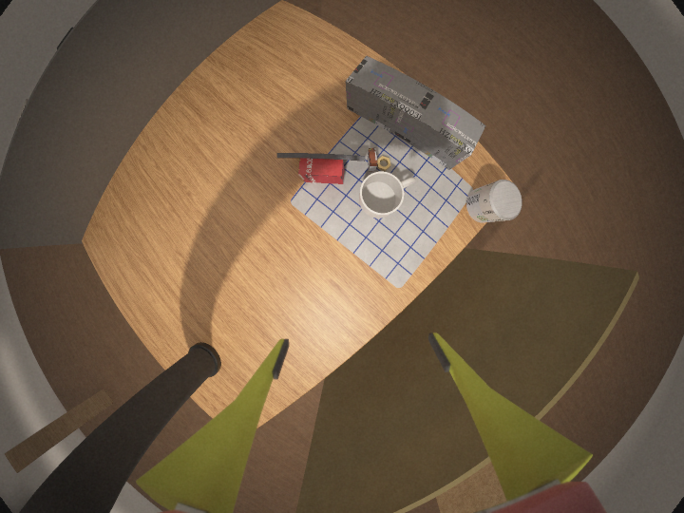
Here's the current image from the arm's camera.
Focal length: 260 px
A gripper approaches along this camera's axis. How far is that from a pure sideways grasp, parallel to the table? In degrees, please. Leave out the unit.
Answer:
85
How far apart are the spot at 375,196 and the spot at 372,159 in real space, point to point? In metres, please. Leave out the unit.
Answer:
0.08
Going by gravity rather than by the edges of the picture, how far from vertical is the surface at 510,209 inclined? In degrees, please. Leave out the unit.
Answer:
90
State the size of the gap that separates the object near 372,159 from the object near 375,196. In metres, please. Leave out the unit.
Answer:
0.02
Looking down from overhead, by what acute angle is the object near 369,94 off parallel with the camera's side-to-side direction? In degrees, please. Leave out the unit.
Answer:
32
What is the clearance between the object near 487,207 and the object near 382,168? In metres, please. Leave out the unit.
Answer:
0.17
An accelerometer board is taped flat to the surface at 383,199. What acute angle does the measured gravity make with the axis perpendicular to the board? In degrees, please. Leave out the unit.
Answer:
0
